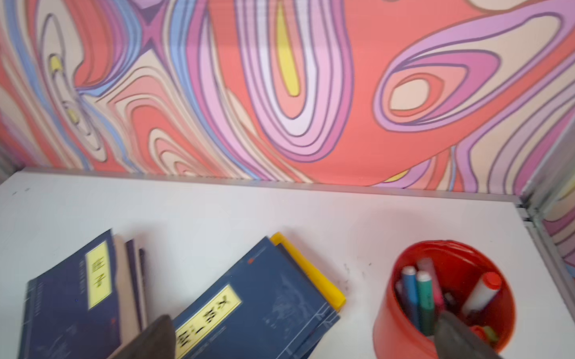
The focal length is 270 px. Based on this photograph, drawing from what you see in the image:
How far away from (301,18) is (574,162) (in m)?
0.485

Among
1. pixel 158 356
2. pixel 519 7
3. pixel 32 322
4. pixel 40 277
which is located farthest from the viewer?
pixel 40 277

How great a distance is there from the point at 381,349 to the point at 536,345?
21.4cm

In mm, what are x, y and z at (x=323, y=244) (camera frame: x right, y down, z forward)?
(65, 106, 469)

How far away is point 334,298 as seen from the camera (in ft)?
1.207

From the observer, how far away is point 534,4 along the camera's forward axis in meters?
0.314

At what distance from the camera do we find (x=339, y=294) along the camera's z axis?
371 mm

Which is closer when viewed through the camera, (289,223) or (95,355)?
(95,355)

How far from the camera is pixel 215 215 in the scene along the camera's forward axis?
1.780 feet

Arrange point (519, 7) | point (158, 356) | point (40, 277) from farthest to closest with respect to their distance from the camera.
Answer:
point (40, 277)
point (519, 7)
point (158, 356)

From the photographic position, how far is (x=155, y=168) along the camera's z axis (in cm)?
66.5

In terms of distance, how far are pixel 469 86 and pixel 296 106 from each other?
0.926 ft

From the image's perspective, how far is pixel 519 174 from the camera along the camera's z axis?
1.536 ft

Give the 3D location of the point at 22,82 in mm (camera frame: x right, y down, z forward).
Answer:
(-529, -183, 573)

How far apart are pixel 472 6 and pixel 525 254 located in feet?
1.199

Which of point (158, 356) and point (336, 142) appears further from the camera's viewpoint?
point (336, 142)

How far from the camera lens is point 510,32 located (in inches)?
13.30

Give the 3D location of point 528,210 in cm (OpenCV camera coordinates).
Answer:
(46.5, 5.5, 47.9)

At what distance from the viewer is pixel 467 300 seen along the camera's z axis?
272 millimetres

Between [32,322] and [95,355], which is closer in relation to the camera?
[95,355]

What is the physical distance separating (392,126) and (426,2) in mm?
182

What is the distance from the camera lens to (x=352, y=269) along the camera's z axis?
1.411 feet

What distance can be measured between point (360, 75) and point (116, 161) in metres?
0.594
